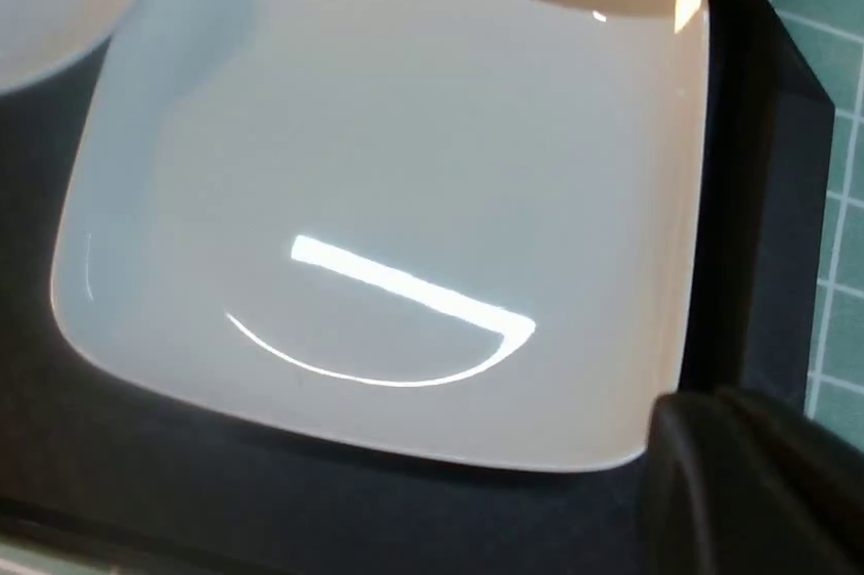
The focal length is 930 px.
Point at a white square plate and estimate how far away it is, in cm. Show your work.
Location: (375, 251)
Endpoints: (94, 99), (696, 226)
Span in the image = sqrt((696 - 94)^2 + (226 - 99)^2) = 615 px
Actual span: about 24.6 cm
Distance = focal length * actual span / span in the image = 930 * 24.6 / 615 = 37.2 cm
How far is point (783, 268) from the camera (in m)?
0.357
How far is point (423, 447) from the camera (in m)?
0.334
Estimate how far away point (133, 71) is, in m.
0.378
